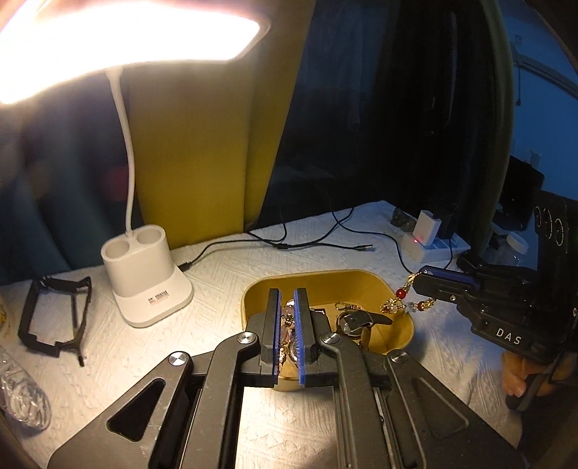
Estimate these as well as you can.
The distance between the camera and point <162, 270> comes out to 0.249 meters.
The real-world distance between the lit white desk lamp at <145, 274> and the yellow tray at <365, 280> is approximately 0.270 meters.
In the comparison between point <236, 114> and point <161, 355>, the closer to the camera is point <161, 355>.
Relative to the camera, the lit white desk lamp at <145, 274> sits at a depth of 0.228 meters.
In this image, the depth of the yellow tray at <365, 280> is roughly 0.257 meters.
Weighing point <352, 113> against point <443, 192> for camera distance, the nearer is point <352, 113>.
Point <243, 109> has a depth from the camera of 0.247 meters.
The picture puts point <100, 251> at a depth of 0.252 meters.
